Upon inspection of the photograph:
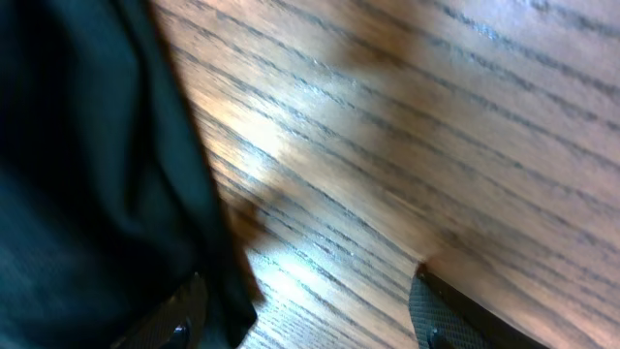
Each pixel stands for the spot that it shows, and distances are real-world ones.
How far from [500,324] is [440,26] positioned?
65mm

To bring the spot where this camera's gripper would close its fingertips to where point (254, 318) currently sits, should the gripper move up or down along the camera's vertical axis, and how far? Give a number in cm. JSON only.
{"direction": "down", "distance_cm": 1.8}

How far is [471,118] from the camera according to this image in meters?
0.077

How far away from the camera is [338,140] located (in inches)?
3.40

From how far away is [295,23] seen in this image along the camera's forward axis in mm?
79

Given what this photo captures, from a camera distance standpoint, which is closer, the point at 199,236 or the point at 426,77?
the point at 426,77

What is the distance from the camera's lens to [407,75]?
7.7cm

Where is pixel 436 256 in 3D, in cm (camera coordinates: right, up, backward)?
(3.8, -2.4, -9.2)

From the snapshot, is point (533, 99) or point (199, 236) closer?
point (533, 99)

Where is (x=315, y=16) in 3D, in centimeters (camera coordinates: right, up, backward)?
(0.2, 3.9, -7.7)

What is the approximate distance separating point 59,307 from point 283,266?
0.068m

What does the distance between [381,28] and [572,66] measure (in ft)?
0.141

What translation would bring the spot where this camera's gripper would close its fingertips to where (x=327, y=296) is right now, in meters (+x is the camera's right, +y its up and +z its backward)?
(0.007, -0.006, -0.010)

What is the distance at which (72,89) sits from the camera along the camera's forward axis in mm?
91

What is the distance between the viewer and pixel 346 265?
9.9cm

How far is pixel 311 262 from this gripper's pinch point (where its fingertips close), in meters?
0.010

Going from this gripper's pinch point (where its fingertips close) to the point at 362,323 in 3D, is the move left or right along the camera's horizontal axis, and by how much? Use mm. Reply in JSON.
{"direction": "right", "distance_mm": 19}

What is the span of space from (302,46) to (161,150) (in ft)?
0.176

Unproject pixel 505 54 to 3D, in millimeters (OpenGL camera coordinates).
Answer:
(45, 27, -71)

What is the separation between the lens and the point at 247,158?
94 millimetres

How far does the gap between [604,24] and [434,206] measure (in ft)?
0.174

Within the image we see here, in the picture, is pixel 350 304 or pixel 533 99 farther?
pixel 350 304

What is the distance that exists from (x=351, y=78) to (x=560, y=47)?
0.151 ft

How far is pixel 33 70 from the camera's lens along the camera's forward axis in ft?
0.291

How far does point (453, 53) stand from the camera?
0.073m
